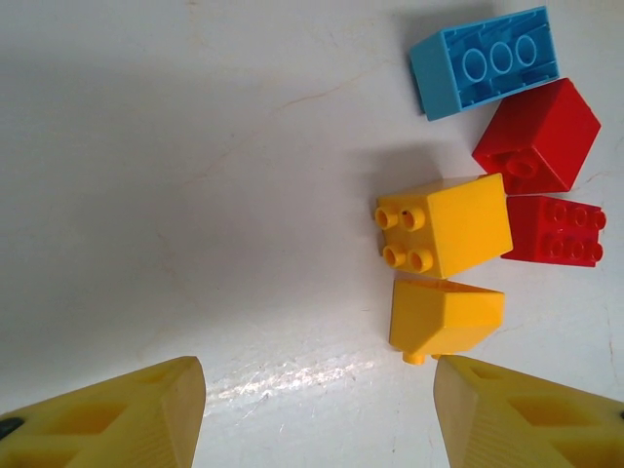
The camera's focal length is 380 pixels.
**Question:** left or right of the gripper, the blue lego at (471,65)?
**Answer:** right

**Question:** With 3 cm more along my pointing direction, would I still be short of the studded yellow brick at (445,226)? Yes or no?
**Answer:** Yes.

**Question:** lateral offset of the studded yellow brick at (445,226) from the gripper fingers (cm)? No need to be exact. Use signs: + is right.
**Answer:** +5

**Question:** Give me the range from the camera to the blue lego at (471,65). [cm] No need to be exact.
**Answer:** 16

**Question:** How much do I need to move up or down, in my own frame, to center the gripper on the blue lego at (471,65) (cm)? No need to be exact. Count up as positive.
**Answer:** +7

